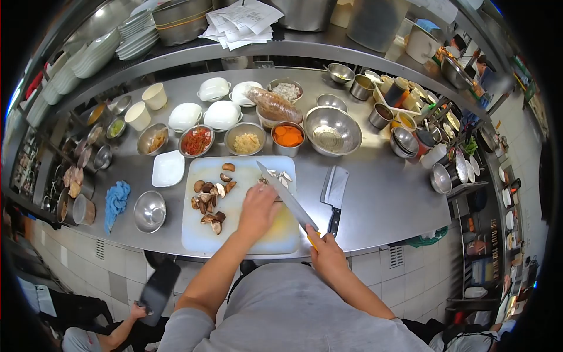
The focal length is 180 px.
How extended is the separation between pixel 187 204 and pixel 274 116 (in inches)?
17.97

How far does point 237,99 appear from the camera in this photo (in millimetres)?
742

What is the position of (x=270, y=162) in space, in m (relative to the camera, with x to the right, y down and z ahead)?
(-0.027, -0.056, 0.646)

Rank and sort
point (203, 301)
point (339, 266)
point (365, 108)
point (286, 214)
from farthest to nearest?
point (365, 108) > point (286, 214) > point (339, 266) > point (203, 301)

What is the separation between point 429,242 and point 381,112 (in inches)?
40.88

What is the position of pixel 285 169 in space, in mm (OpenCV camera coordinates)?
(25, -30, 635)

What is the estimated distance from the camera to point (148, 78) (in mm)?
1546

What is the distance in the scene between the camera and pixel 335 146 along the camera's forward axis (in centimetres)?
71.1

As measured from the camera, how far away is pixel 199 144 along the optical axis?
2.189 ft

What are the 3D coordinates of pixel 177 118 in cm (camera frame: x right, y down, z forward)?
(-44.7, -26.4, 68.3)

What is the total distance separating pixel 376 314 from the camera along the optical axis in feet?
0.939

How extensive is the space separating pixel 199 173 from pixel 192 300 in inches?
17.70

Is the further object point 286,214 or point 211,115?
point 211,115

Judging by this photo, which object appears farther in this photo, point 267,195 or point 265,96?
point 265,96

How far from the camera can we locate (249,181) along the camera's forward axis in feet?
2.010

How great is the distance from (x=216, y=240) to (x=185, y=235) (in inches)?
4.80

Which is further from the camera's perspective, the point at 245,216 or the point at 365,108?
the point at 365,108

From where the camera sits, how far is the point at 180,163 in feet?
2.061

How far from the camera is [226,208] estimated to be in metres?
0.570

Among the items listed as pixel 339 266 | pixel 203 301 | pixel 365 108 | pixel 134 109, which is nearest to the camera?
pixel 203 301

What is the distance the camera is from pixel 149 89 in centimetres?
71.4

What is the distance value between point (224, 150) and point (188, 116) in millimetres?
224

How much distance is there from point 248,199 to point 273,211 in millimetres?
73
